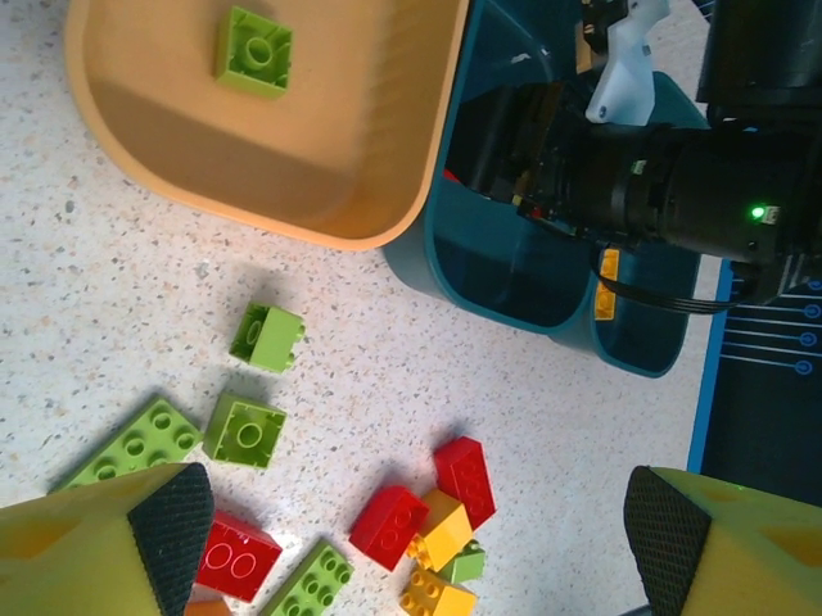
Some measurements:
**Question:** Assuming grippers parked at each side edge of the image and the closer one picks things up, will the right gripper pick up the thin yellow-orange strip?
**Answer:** yes

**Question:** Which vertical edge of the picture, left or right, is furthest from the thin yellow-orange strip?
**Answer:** left

